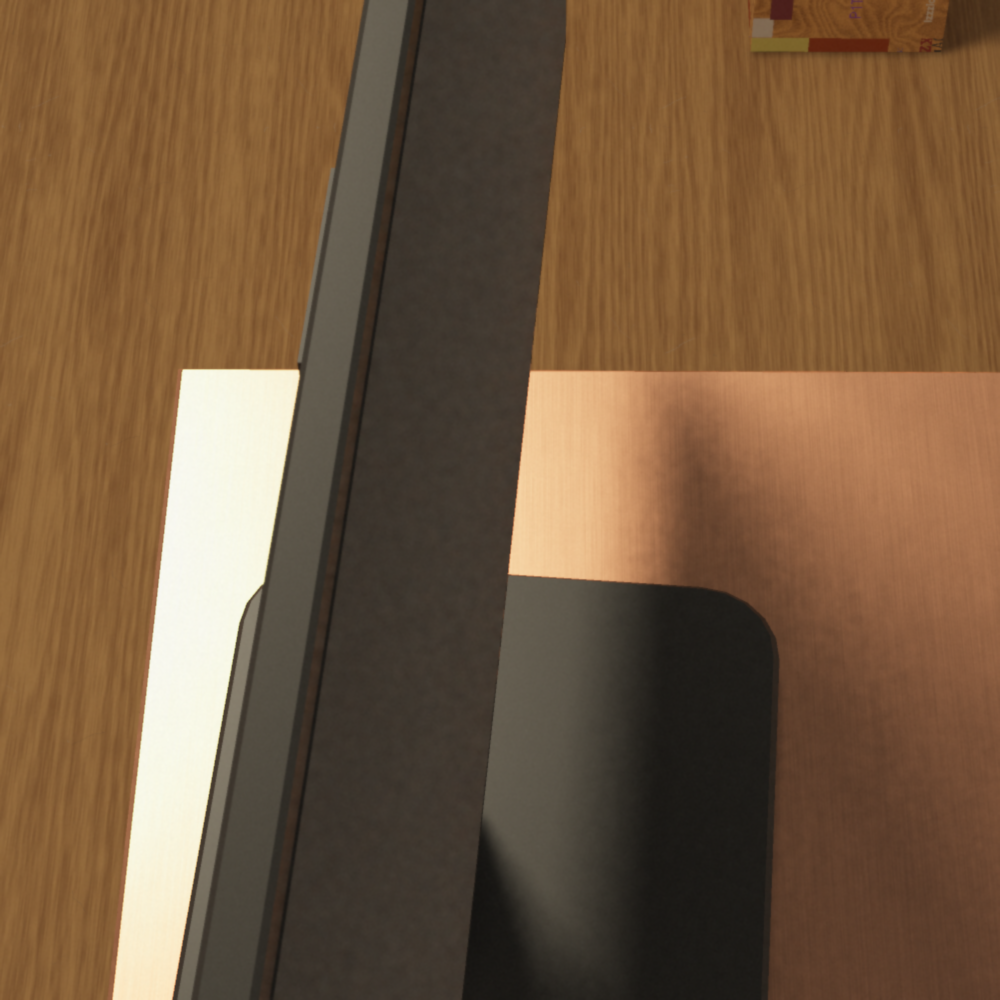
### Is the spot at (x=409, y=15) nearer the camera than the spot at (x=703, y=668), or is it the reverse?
The spot at (x=409, y=15).

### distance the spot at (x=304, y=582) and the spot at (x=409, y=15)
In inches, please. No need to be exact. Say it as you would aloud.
Four inches.

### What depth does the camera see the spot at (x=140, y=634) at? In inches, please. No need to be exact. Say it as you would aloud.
Seventy-six inches.

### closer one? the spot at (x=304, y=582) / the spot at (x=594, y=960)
The spot at (x=304, y=582).

